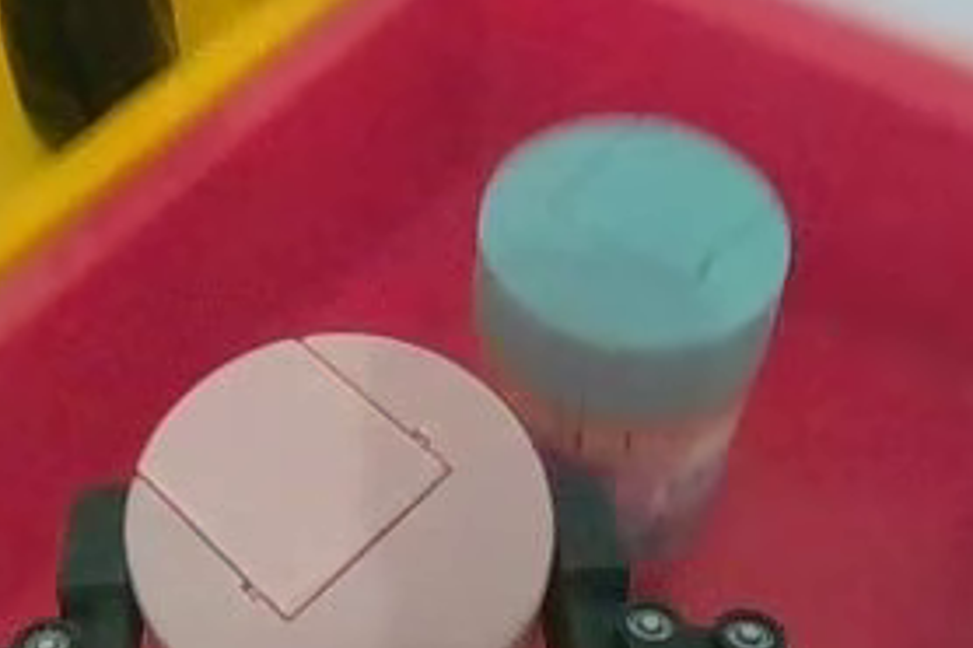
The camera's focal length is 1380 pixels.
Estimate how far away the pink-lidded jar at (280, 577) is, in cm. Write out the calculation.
True size: about 4.4 cm
Edges: (135, 583), (548, 567)
Size in pixels = sqrt((548 - 135)^2 + (583 - 567)^2) = 413 px
Depth = focal length * true size / size in pixels = 1380 * 4.4 / 413 = 14.7 cm
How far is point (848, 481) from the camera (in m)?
0.273
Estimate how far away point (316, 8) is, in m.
0.286
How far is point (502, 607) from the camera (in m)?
0.145
